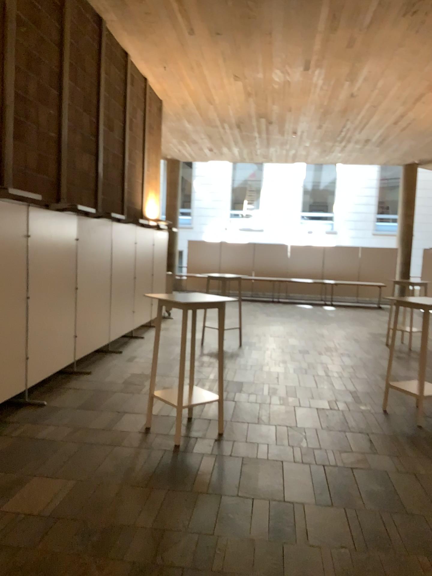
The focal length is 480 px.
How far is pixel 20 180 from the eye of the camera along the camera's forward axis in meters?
4.75

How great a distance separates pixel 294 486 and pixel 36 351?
2904 millimetres

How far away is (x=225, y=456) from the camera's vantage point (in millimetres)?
3727

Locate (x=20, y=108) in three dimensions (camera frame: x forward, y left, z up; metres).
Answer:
(4.69, 1.89, 1.68)

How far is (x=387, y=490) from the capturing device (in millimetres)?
3332

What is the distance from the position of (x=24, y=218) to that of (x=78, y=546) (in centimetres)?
307

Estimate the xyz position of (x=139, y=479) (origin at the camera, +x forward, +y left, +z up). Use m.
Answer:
(3.28, 0.51, -1.34)

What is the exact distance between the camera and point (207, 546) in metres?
2.58

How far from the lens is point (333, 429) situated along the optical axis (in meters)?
4.40

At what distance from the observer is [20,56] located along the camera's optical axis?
15.3 ft

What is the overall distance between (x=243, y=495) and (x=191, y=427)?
115cm

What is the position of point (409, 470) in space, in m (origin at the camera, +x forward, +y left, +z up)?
(3.70, -1.49, -1.44)

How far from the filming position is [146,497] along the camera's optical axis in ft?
10.0

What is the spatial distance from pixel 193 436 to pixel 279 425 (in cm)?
86

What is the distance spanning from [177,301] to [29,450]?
1594 mm

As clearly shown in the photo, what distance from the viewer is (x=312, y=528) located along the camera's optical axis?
9.20ft

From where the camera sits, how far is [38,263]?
483 cm
